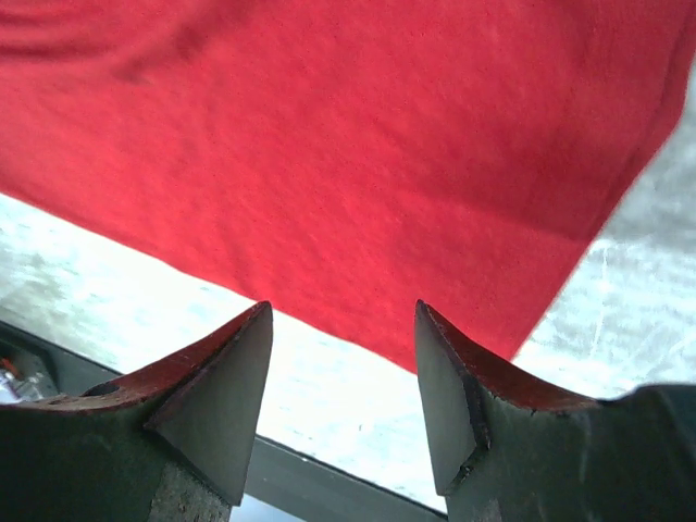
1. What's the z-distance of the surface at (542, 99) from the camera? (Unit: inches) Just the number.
5.9
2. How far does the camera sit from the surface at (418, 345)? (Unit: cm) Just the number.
13.8
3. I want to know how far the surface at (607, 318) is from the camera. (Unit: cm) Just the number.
19.0
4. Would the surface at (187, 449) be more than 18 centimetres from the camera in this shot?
No.
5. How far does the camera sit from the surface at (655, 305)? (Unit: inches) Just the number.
7.0
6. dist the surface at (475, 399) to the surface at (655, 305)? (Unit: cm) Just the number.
15.0
